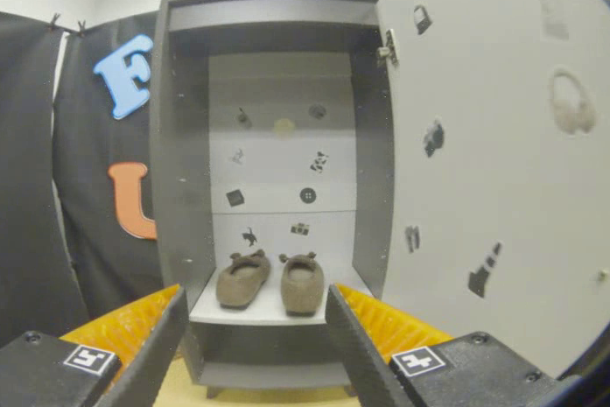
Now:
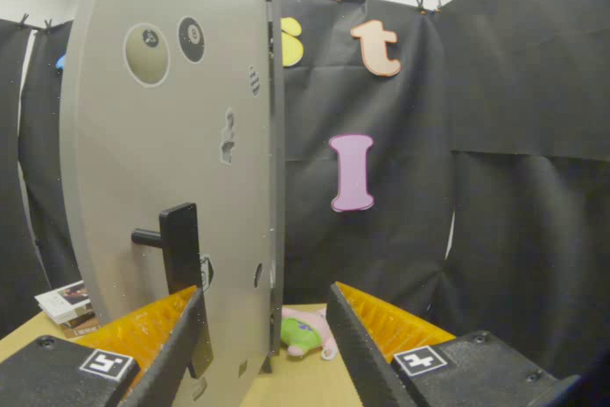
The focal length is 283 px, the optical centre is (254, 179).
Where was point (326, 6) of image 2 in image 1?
hidden
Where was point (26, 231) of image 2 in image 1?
[61, 253]
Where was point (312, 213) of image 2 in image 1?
hidden
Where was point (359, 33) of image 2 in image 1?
hidden
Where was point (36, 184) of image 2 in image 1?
[73, 201]
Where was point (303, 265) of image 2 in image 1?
hidden
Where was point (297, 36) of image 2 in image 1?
hidden
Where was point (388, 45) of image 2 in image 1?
hidden
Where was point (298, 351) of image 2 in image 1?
hidden
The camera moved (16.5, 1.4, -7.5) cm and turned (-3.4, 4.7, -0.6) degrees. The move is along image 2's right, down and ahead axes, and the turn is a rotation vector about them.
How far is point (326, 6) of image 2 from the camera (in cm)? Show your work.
In image 1: hidden, so can't triangulate
Depth: about 93.0 cm
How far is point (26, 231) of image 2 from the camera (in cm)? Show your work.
In image 1: (61, 253)
Lens distortion: too large to triangulate
Depth: about 91.1 cm
